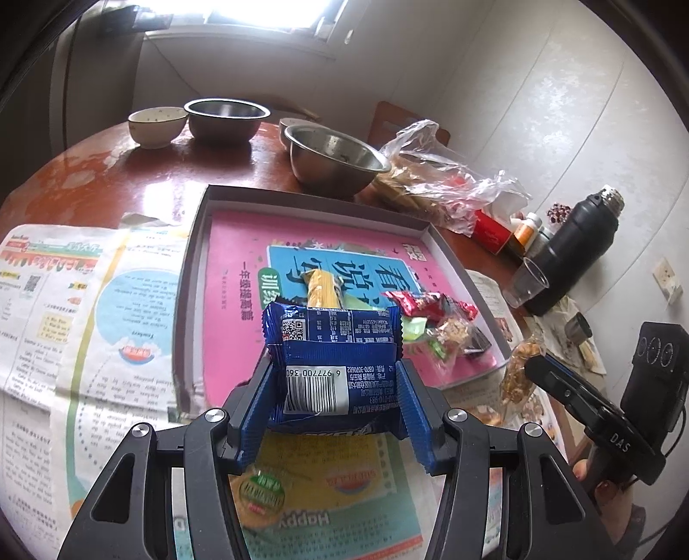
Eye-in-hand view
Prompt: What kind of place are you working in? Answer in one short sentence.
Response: You are indoors at a table near a window, in what looks like a home.

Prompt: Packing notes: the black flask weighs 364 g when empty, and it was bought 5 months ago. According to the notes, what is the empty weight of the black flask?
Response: 364 g

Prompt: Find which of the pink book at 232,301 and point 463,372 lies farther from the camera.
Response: It would be point 463,372.

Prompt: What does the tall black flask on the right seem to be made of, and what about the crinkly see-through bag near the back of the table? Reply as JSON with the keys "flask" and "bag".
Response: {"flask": "metal", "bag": "plastic"}

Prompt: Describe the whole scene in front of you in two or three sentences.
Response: Your gripper is holding a dark blue packet with a barcode above a shallow open box lined with a pink printed sheet, where some other wrapped items lie. Printed paper covers the near part of the reddish-brown table, and several bowls stand toward the back. A clear plastic bag and a black flask are on the right, and a hand is holding another black gripper there.

